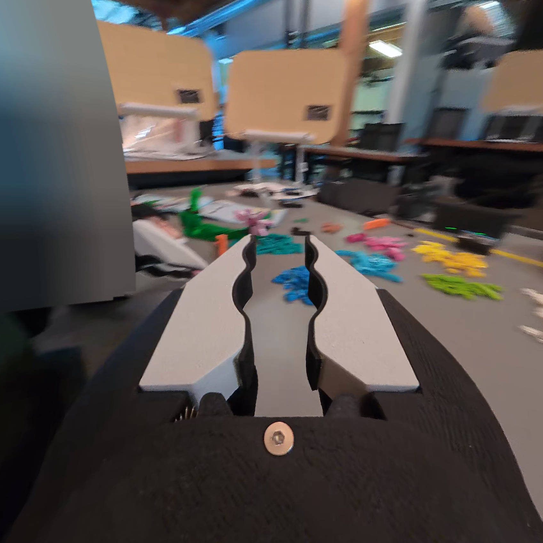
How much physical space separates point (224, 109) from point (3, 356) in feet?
2.56

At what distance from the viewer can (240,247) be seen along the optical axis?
0.12 meters

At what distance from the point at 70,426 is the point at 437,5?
4.80m

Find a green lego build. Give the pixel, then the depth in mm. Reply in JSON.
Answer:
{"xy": [202, 226], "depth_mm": 461}

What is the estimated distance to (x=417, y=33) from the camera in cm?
306.4

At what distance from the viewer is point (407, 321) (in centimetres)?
8.0

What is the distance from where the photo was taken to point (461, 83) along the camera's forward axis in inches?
116.73

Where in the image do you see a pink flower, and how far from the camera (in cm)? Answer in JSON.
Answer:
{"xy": [255, 219], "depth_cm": 39.2}

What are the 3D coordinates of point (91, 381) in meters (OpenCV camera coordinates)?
(-0.045, 0.027, 0.068)

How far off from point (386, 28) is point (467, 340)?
4975 mm

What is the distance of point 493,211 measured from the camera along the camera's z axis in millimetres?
480

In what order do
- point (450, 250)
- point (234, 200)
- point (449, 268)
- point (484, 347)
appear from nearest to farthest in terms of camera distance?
point (484, 347) < point (449, 268) < point (450, 250) < point (234, 200)

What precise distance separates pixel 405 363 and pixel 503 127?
2.15 meters

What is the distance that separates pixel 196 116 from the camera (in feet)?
2.51

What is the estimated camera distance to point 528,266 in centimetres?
39.7

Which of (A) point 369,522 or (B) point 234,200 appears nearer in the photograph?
(A) point 369,522

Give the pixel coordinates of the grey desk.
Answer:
[472,368]

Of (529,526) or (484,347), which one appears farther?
(484,347)

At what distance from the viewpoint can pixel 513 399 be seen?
19.1 cm

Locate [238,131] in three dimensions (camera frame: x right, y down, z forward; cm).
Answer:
(-9.8, -42.6, 76.1)

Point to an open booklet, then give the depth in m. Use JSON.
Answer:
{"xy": [227, 208], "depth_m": 0.593}
